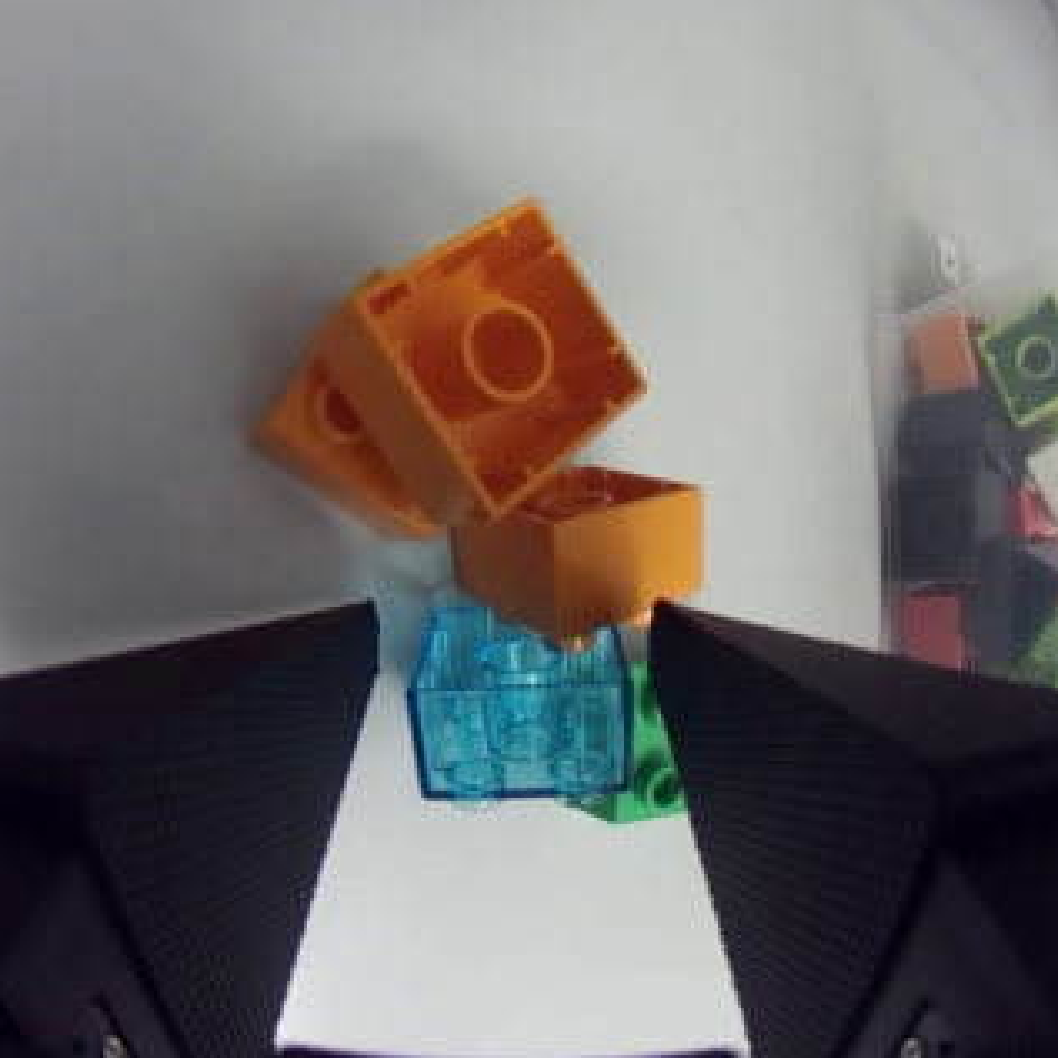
> I'm curious how wide the translucent blue brick is.
A. 62 mm
B. 36 mm
C. 108 mm
B. 36 mm
